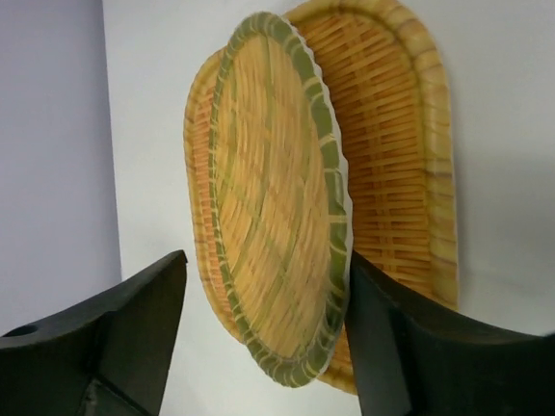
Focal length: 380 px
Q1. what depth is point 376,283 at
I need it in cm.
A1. Its depth is about 10.4cm.

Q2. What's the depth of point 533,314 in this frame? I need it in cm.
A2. About 14.2cm from the camera.

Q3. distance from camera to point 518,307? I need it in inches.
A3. It's 5.7in away.

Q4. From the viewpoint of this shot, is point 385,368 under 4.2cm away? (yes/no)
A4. no

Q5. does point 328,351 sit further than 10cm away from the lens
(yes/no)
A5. yes

